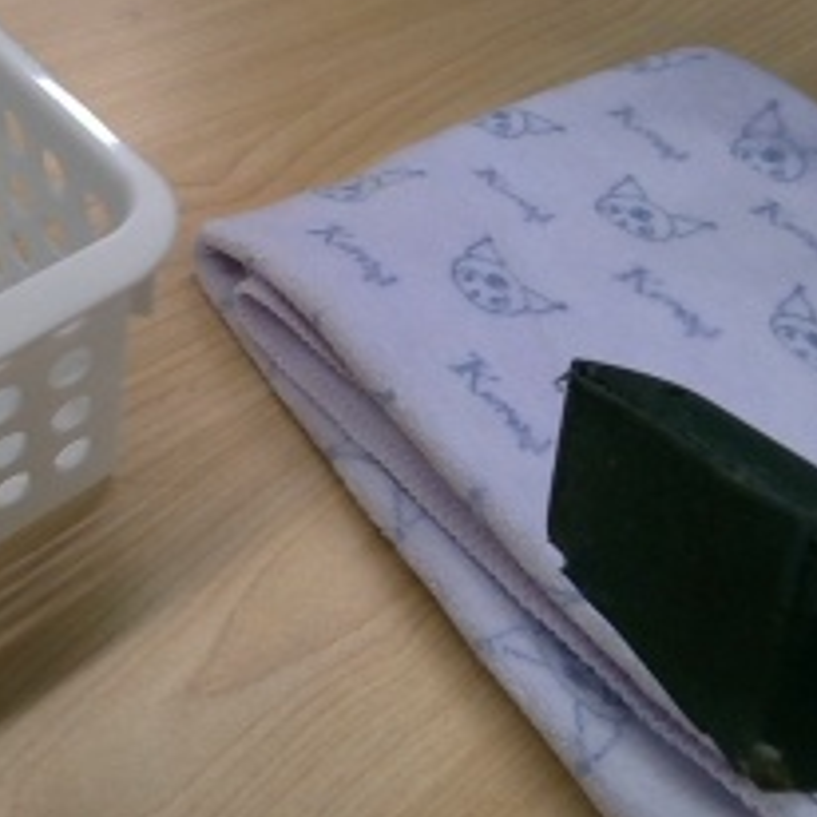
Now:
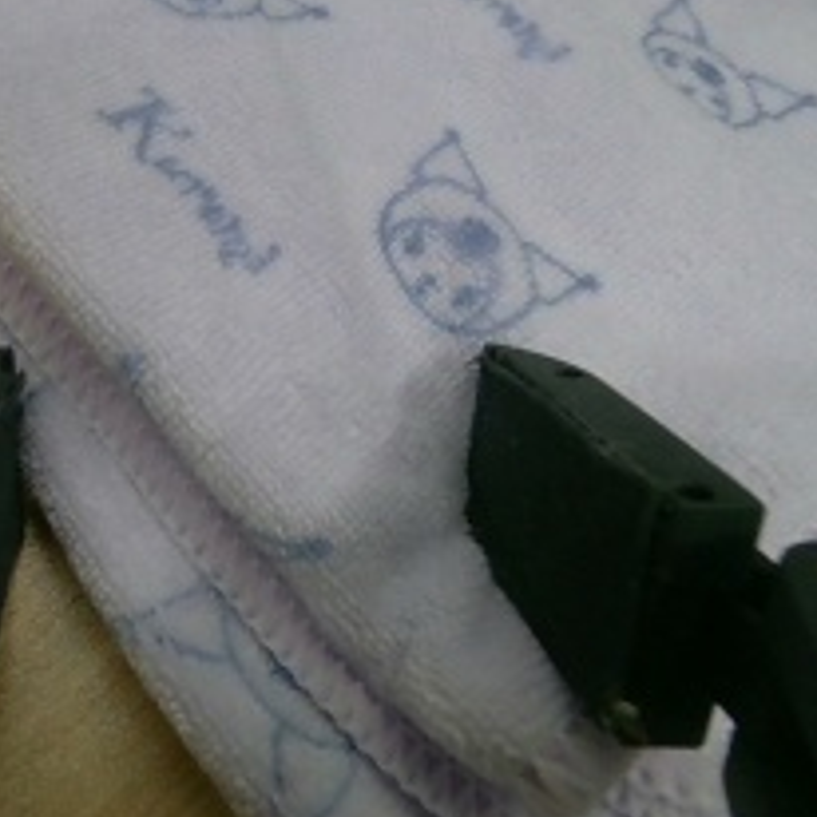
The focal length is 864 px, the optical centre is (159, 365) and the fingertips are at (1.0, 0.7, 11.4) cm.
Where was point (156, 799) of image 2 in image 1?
[504, 745]
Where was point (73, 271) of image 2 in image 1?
[447, 447]
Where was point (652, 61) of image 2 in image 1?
[776, 335]
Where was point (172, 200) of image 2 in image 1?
[492, 415]
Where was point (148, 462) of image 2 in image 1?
[489, 553]
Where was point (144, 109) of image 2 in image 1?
[472, 364]
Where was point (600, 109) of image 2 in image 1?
[742, 368]
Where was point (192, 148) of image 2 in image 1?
[499, 387]
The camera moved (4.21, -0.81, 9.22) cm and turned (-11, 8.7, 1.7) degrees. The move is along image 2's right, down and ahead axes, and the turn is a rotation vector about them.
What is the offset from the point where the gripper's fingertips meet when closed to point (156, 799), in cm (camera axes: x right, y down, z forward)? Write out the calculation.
Same point in image 1: (504, 745)
Lens distortion: small
Corrected for the turn = (504, 745) rotated by (11, -8.7, -1.7) degrees = (351, 541)
Disparity in y = 541 - 799 = -258 px
Pixels from centre = 541 - 365 = 176 px
Depth = (focal length × move down - pixels from centre × move ahead) / disparity = (864 × (-0.81) - 176 × 9.22) / (-258) = (-699.84 - 1622.72) / (-258) = -2322.56 / (-258) = 9.0 cm
Right of the camera = (x - centre x) × depth / focal length = (156 - 159) × 9.0 / 864 = 0.0 cm
Down from the camera = (y - centre y) × depth / focal length = (799 - 365) × 9.0 / 864 = 4.5 cm
Offset = (right, down, depth) - fingertips = (0.0, 4.5, 9.0) - (1.0, 0.7, 11.4) = (-1.0, 3.8, -2.4) cm
Would the fingertips close on that exact spot? no
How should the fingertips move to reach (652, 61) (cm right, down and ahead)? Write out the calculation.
Same point in image 1: (776, 335)
Lens distortion: small
Corrected for the turn = (776, 335) rotated by (11, -8.7, -1.7) degrees = (605, 160)
Disparity in y = 160 - 61 = 99 px
Pixels from centre = 160 - 365 = -205 px
Depth = (focal length × move down - pixels from centre × move ahead) / disparity = (864 × (-0.81) - (-205) × 9.22) / 99 = (-699.84 - (-1890.1)) / 99 = 1190.26 / 99 = 12.0 cm
Right of the camera = (x - centre x) × depth / focal length = (652 - 159) × 12.0 / 864 = 6.8 cm
Down from the camera = (y - centre y) × depth / focal length = (61 - 365) × 12.0 / 864 = -4.2 cm
Offset = (right, down, depth) - fingertips = (6.8, -4.2, 12.0) - (1.0, 0.7, 11.4) = (5.8, -4.9, 0.6) cm
Would the fingertips close on that exact spot? no
